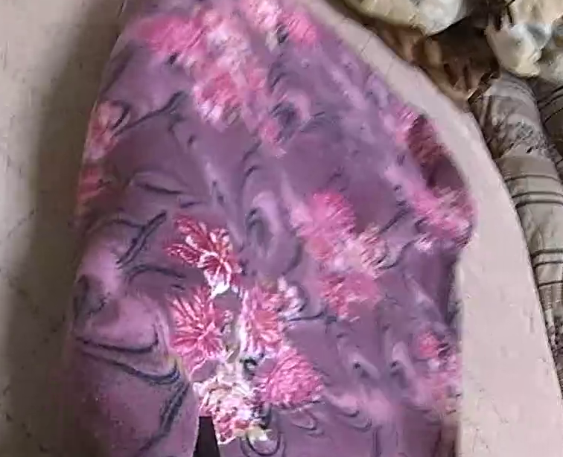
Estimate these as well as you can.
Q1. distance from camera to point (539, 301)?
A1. 48.9 cm

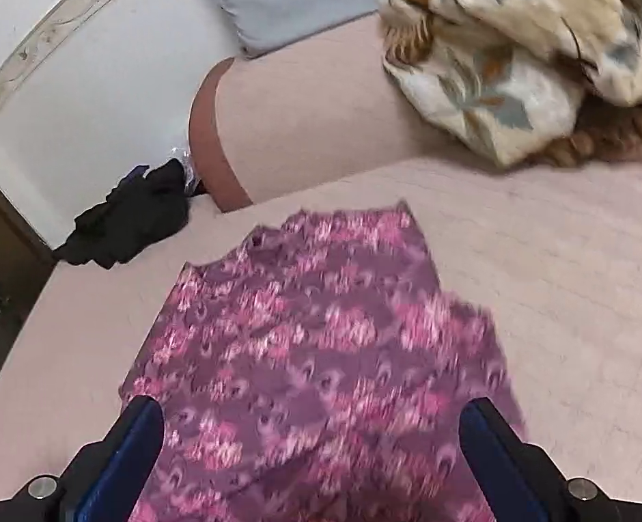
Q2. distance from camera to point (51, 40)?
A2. 84.6 cm

